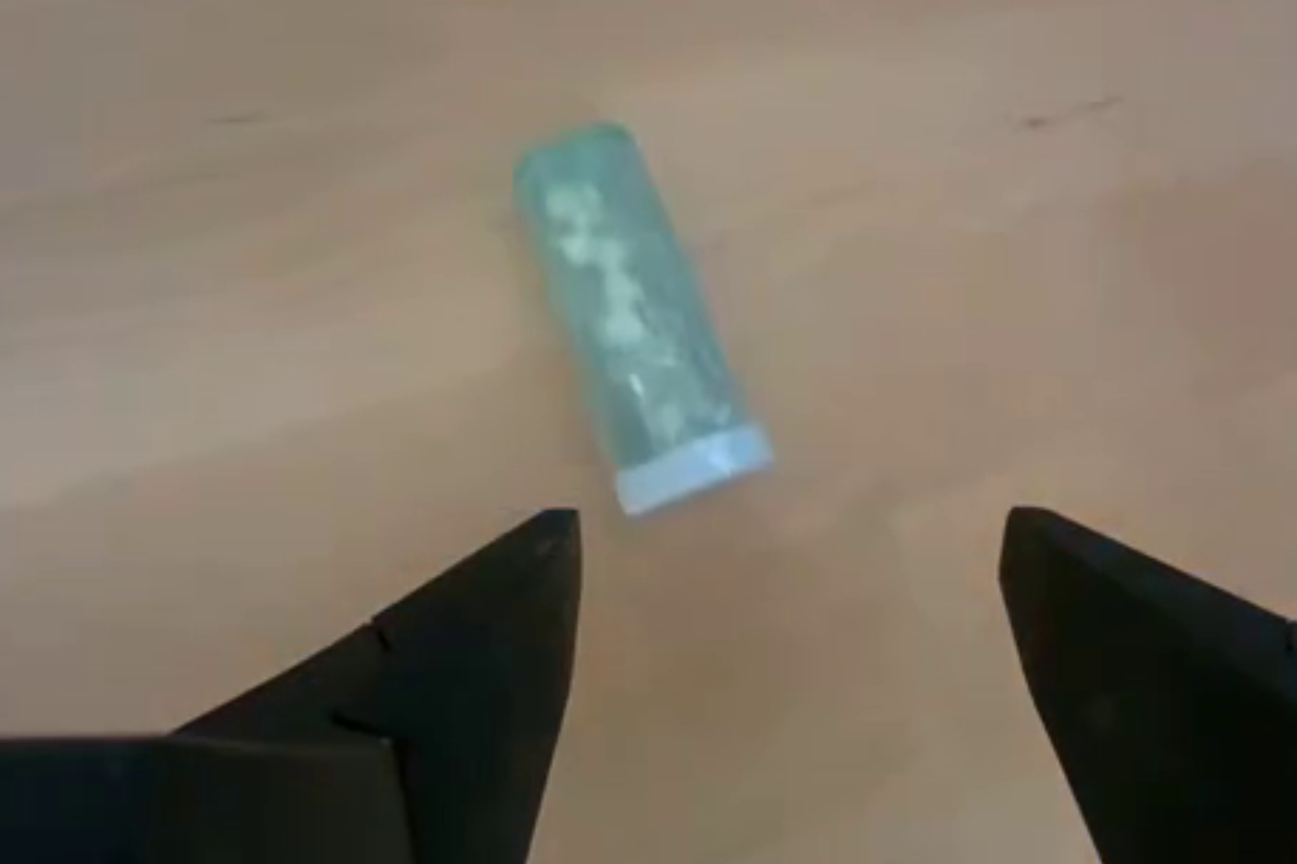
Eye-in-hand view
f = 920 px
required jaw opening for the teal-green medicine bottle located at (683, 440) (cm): 2.4
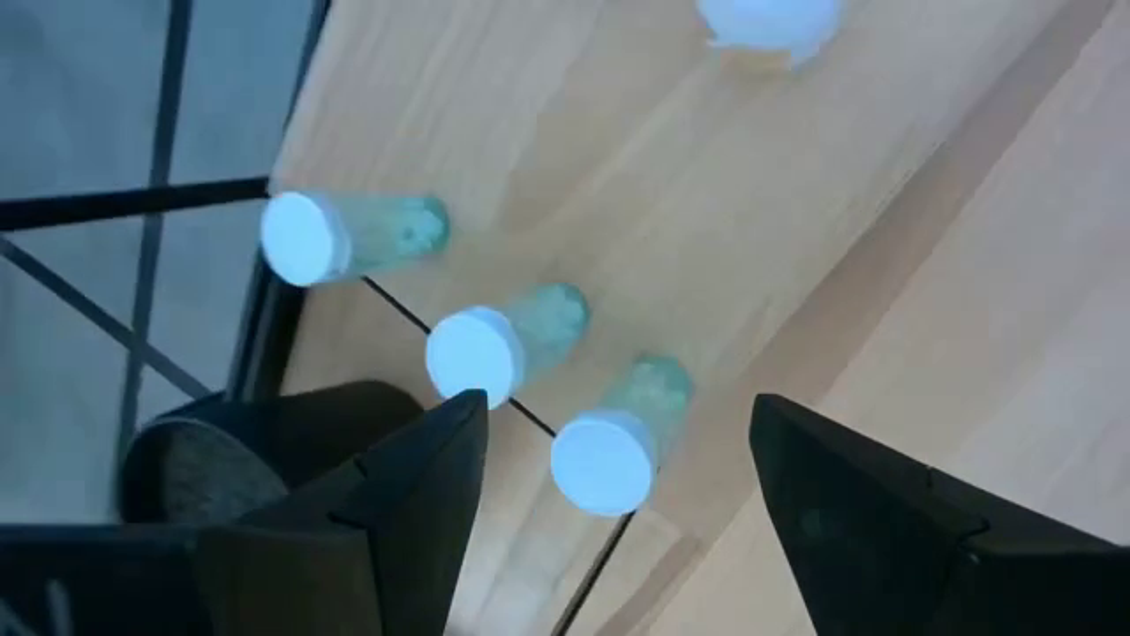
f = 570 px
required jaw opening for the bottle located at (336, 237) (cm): 2.4
